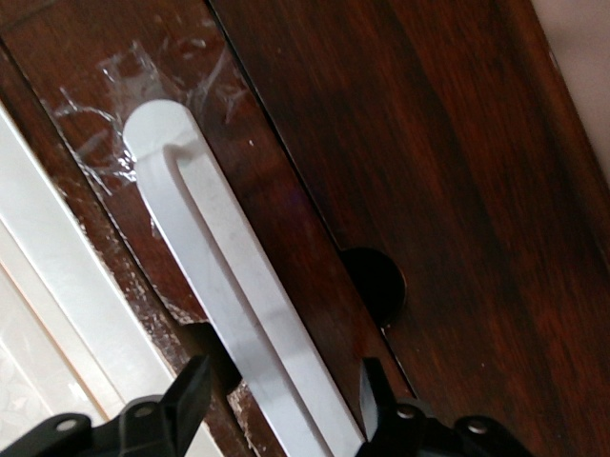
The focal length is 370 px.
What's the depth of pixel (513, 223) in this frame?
0.162 meters

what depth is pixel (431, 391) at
0.177 meters

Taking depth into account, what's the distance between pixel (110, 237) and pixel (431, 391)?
0.165 meters

